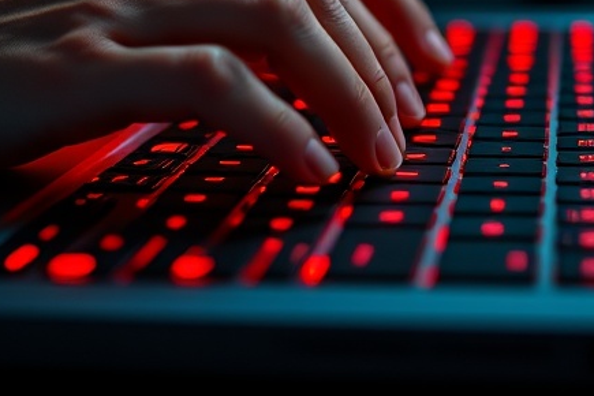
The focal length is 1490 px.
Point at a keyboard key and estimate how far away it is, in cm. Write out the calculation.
Position in the image: (488, 262)
Edge pixels: (440, 262), (537, 261)
Span in the image = sqrt((537 - 440)**2 + (262 - 261)**2) = 97 px
Actual span ~ 1.7 cm
Distance = focal length * actual span / span in the image = 1490 * 1.7 / 97 = 26.1 cm
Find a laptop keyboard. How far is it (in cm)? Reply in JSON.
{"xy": [398, 228], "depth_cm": 26.9}
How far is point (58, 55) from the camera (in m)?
0.295
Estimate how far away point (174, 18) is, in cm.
30.0
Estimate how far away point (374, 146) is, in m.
0.299
